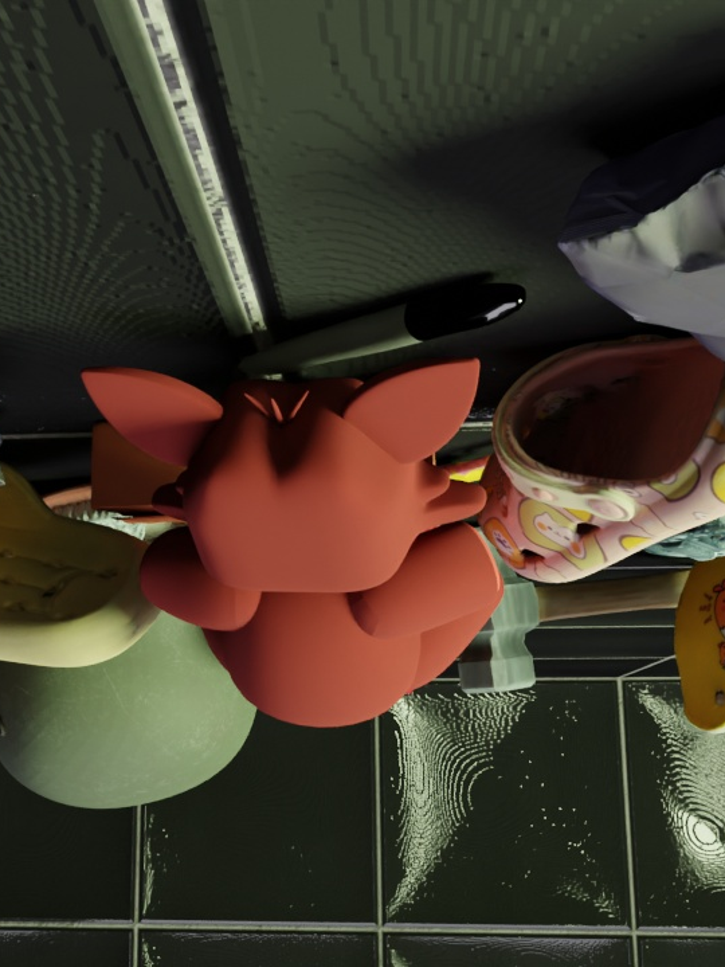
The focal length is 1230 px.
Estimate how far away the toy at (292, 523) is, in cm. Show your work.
Edges: (95, 496), (487, 496)
Actual size ≈ 16.9 cm
Size in the image = 487 − 95 = 392 px
Depth = focal length × actual size ÷ size in the image = 1230 × 16.9 ÷ 392 = 53.0 cm
